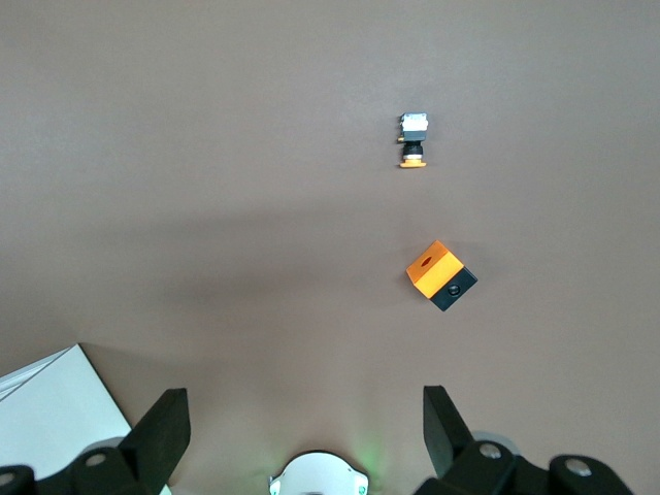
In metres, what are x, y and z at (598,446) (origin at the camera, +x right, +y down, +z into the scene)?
(0.496, 0.367, 0.737)

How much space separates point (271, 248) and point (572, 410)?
0.616 m

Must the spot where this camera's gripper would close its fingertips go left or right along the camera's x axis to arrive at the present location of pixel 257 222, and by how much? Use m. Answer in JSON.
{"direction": "left", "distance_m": 0.110}

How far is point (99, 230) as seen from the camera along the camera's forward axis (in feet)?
2.129

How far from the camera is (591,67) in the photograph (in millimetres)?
576

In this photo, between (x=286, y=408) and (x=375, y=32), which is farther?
(x=286, y=408)

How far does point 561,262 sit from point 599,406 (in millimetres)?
293

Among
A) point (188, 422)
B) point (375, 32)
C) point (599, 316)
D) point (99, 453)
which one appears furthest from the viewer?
point (599, 316)

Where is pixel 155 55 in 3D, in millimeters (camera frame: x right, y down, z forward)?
(-261, -285, 582)

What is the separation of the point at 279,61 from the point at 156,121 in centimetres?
20.9

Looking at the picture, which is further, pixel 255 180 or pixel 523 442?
pixel 523 442

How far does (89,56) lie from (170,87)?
125mm

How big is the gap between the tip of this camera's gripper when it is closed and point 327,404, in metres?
0.603

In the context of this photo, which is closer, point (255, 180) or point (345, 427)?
point (255, 180)

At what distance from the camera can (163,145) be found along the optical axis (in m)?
0.614

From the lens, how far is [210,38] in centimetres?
57.5

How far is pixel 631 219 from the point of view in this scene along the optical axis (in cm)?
63.0

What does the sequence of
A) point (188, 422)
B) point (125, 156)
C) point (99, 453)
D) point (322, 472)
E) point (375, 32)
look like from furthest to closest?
point (322, 472) → point (125, 156) → point (375, 32) → point (188, 422) → point (99, 453)

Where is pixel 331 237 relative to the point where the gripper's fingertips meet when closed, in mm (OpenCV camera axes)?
(9, -78, 482)

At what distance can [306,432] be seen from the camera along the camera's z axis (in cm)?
73.9

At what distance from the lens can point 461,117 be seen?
597 millimetres

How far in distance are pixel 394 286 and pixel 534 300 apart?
23.8cm

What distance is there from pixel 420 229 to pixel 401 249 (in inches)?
1.70

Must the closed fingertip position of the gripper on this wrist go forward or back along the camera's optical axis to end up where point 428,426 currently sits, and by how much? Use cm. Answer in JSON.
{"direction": "back", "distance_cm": 2.3}

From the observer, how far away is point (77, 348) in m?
0.691

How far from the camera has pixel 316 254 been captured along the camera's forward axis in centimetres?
65.3

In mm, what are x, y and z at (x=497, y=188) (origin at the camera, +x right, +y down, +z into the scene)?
(258, -95, 622)
